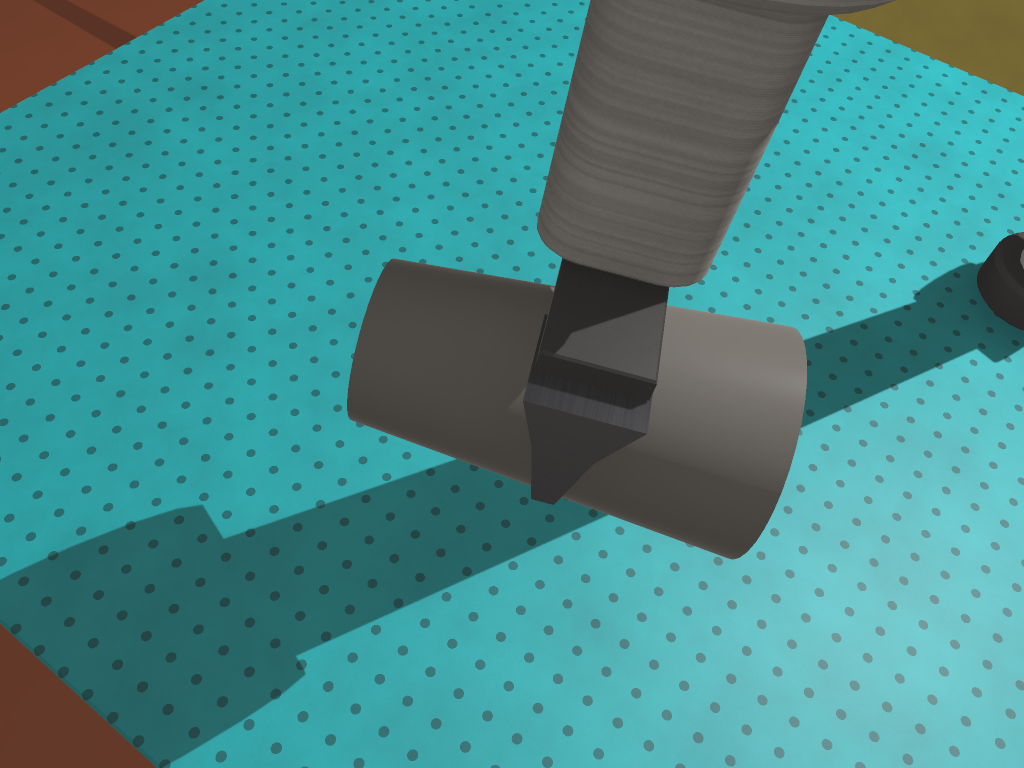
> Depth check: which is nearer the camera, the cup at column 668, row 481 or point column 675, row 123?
Point column 675, row 123.
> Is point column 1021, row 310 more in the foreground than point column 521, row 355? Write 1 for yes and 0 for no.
0
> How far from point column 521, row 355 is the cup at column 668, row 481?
Approx. 1.9 in.
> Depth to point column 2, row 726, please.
Approx. 47.5 in.
